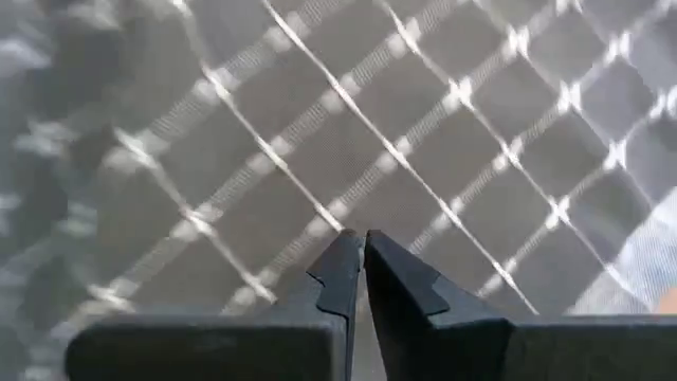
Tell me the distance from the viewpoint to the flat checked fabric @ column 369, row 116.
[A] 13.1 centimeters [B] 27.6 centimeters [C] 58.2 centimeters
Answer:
A
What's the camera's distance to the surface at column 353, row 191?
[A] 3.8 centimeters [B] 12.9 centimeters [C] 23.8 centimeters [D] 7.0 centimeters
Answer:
B
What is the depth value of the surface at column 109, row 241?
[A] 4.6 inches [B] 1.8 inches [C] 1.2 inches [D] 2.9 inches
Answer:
A
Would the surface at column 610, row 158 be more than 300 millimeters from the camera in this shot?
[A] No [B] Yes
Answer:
A
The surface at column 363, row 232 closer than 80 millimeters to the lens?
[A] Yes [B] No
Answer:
B
